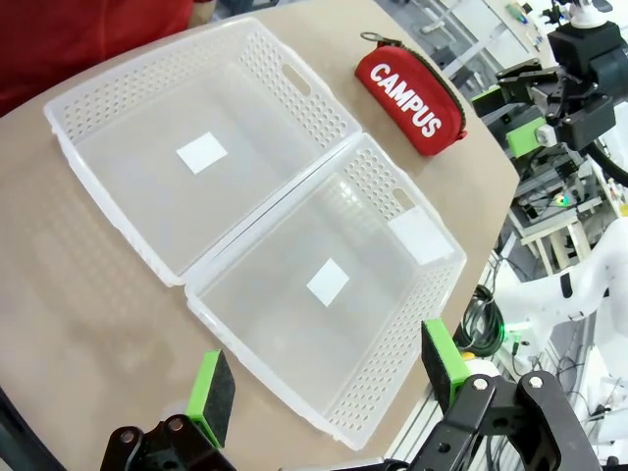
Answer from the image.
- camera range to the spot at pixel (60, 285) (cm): 26
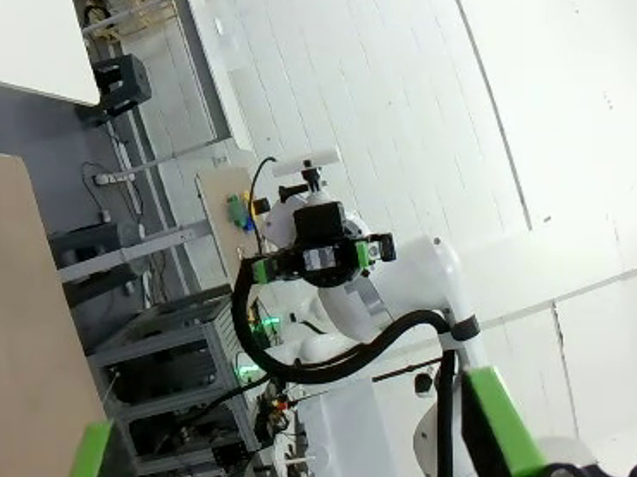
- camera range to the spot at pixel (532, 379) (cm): 428
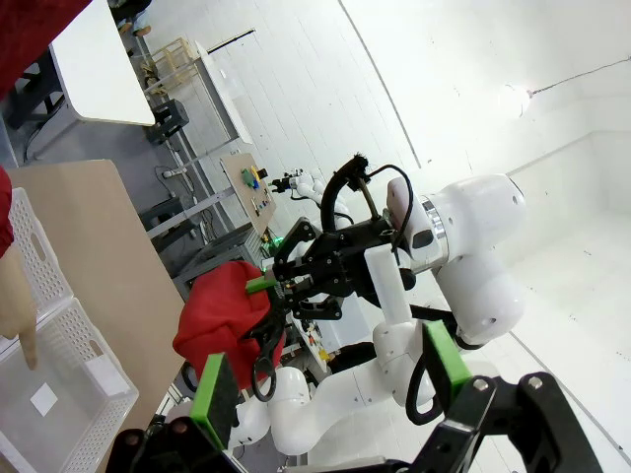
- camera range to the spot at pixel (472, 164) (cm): 395
